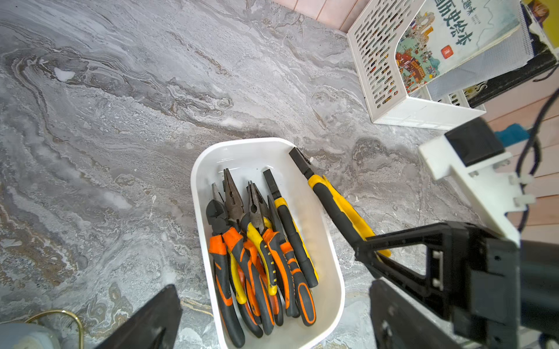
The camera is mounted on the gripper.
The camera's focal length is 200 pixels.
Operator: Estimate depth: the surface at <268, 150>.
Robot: 11.5 inches.
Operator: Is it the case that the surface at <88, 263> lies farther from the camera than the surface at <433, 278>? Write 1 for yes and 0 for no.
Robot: 1
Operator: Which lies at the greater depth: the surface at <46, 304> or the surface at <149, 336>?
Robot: The surface at <46, 304>.
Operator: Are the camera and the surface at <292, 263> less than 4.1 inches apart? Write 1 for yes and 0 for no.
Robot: 0
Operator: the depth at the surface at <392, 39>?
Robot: 16.3 inches.
